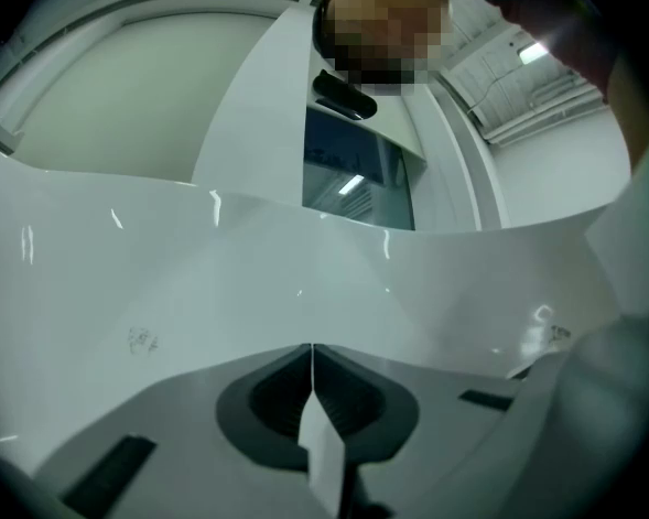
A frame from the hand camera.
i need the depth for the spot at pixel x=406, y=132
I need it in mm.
789 mm

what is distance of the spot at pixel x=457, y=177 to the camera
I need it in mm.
666 mm

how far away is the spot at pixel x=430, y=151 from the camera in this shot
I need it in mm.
774 mm

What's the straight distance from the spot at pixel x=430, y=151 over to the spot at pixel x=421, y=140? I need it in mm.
104 mm

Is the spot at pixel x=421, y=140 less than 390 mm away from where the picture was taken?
no

